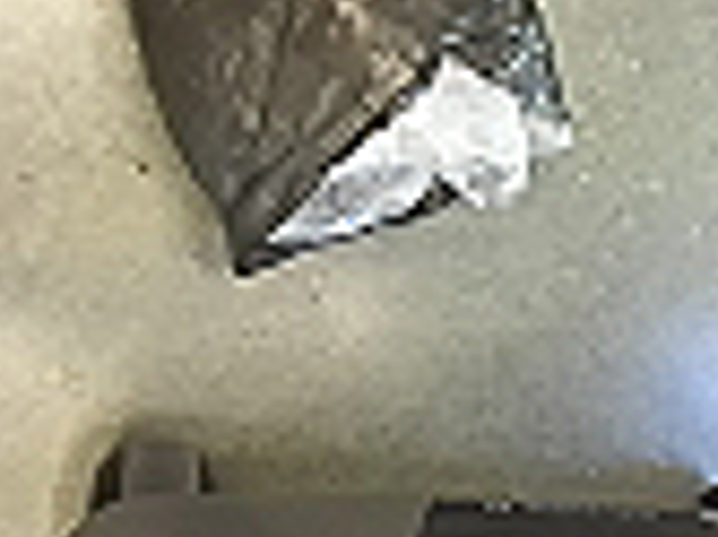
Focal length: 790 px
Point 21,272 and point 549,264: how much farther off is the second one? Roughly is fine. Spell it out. One hundred twenty-eight millimetres
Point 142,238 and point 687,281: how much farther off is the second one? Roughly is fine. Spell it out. One hundred sixty-three millimetres
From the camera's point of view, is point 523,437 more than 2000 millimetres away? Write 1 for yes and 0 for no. 0
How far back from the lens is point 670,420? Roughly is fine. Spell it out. Eight hundred twenty-three millimetres
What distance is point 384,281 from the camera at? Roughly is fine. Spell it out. Seven hundred twenty-three millimetres
